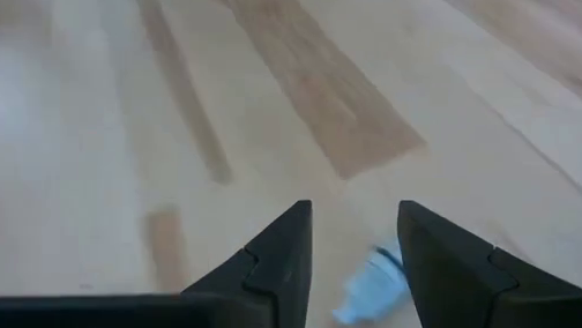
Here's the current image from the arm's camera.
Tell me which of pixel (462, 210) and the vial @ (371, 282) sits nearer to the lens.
The vial @ (371, 282)
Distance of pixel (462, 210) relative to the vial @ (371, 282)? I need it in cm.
5.6 centimetres
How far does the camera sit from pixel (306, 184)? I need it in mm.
174 millimetres
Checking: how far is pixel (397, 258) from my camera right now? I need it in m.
0.130 metres
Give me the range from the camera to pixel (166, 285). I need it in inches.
6.1 inches
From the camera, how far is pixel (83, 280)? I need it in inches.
6.3 inches
